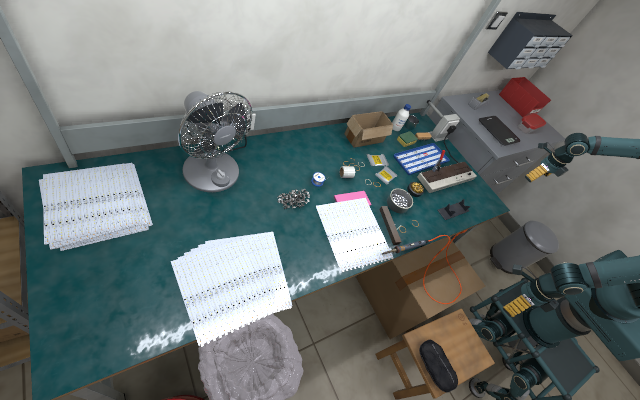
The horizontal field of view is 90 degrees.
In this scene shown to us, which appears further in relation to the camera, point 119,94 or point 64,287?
point 119,94

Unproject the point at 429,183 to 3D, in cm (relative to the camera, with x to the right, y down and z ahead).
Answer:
(52.0, -7.8, 151.7)

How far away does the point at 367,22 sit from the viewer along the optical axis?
124.9 cm

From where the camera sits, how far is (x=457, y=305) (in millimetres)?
2092

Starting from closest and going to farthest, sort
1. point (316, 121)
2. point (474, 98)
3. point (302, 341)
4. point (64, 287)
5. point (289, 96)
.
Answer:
point (64, 287) < point (289, 96) < point (316, 121) < point (302, 341) < point (474, 98)

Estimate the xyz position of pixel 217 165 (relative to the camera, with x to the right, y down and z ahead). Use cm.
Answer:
(-39.7, -13.4, 123.8)

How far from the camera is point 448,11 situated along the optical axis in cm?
139.5

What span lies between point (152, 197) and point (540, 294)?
4.193ft

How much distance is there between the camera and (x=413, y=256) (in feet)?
5.58

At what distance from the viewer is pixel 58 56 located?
34.59 inches

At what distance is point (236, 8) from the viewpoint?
0.99m

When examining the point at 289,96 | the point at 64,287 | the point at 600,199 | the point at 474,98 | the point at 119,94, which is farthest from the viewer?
the point at 600,199

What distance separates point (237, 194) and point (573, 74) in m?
2.24

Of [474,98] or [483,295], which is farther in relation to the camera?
[483,295]

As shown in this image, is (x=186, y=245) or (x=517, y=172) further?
(x=517, y=172)

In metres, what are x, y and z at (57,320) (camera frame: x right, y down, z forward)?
(-0.700, 0.322, 0.853)

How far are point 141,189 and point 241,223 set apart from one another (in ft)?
1.22

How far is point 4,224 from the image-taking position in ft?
3.89

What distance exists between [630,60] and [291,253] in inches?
86.36

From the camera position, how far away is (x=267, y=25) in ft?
3.53

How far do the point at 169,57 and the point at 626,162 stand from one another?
8.181ft

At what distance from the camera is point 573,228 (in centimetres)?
223.8

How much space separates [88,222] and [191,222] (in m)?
0.30
